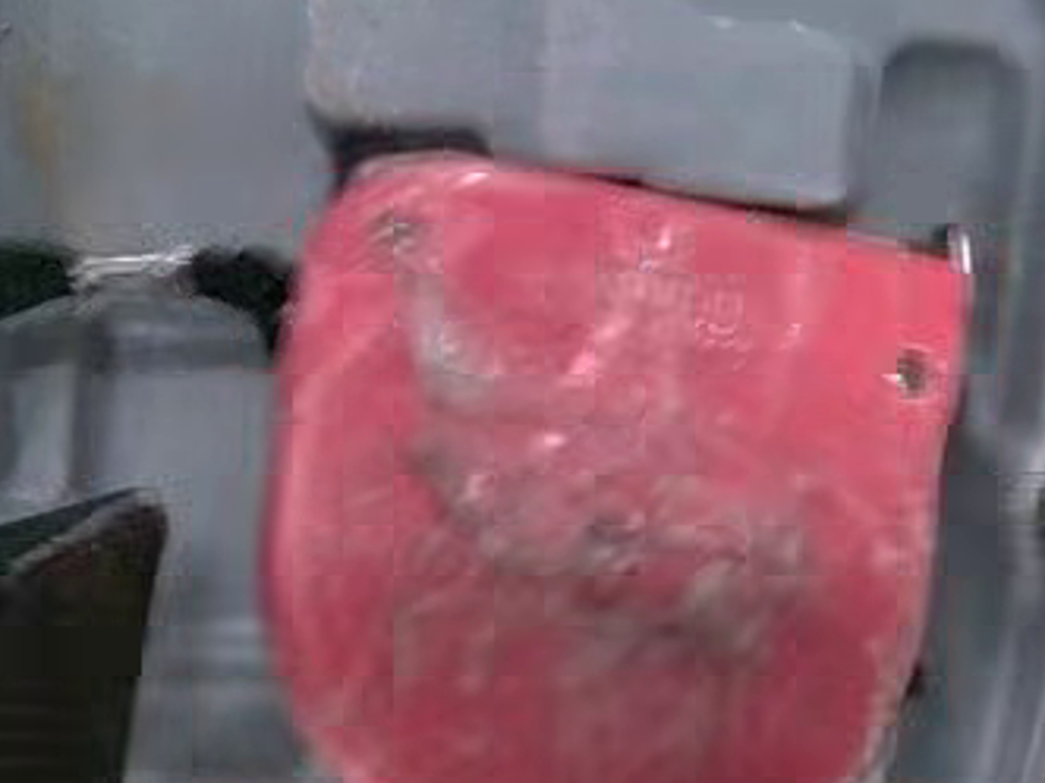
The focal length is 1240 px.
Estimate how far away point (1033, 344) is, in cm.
11.2
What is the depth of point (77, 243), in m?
0.109
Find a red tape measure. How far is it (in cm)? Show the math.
Pixel: (605, 501)
Opposite edges: (270, 490), (925, 578)
Size in pixels = √((925 - 270)² + (578 - 490)²) = 661 px
Physical size ≈ 5.3 cm
Depth = focal length × physical size / size in pixels = 1240 × 5.3 / 661 = 9.9 cm
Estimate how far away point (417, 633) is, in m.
0.094
